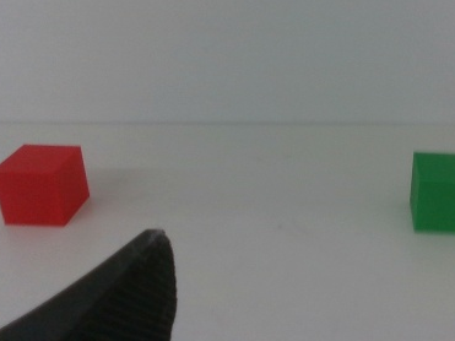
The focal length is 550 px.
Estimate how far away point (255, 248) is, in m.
0.432
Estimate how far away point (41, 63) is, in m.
0.631
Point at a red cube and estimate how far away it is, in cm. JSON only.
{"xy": [41, 174], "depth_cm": 44.0}
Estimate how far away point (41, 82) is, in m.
0.640
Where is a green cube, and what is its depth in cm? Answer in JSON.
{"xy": [447, 183], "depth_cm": 42.9}
